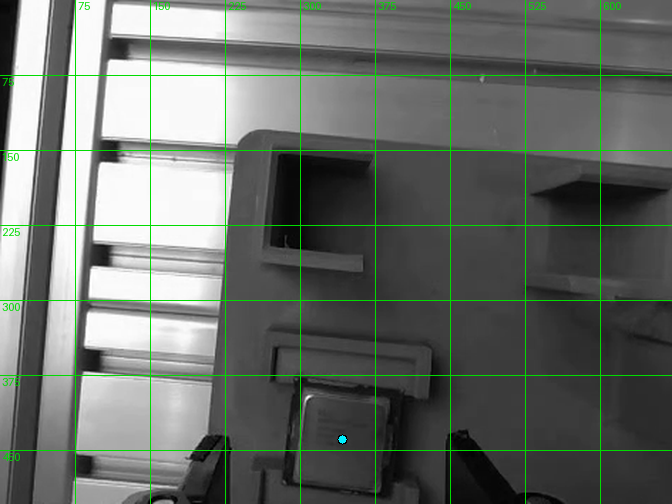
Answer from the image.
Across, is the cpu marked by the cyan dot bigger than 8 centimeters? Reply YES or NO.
NO

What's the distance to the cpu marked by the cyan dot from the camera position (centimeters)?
18.8 centimeters

